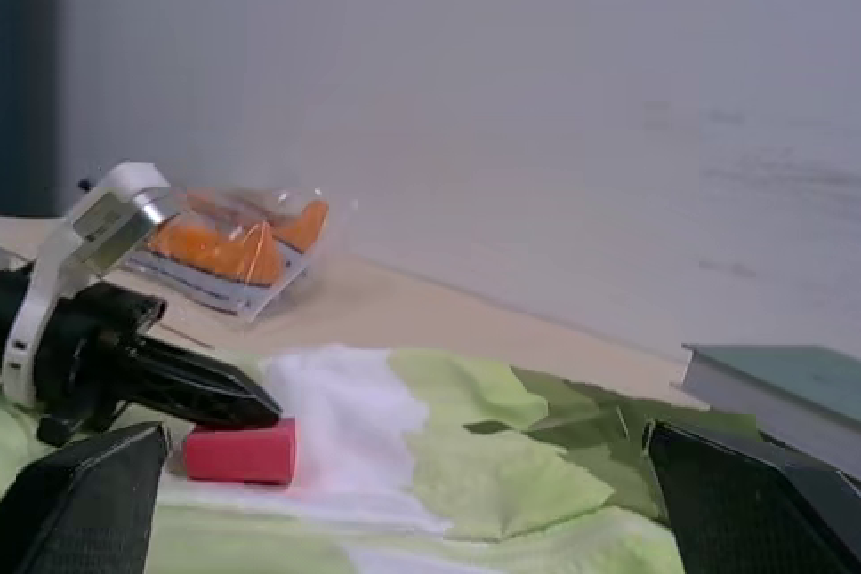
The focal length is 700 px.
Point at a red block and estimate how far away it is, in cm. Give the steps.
Position in the image: (217, 455)
Endpoints: (184, 452), (296, 452)
Apparent size = 296 − 184 = 112 px
Actual size ≈ 5.1 cm
Distance = focal length × actual size / apparent size = 700 × 5.1 / 112 = 31.9 cm
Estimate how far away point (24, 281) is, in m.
0.301
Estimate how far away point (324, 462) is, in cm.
34.6
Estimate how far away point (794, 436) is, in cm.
42.3
